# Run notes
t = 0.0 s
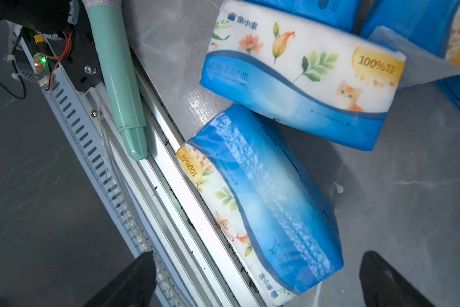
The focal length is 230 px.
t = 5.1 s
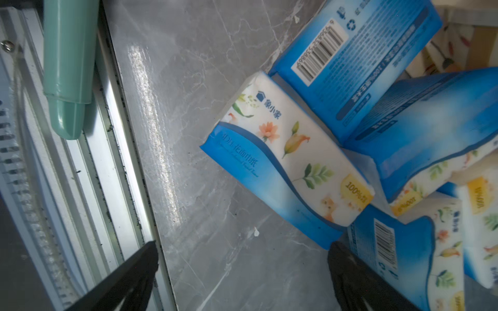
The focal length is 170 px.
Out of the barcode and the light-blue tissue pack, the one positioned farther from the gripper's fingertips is the light-blue tissue pack.
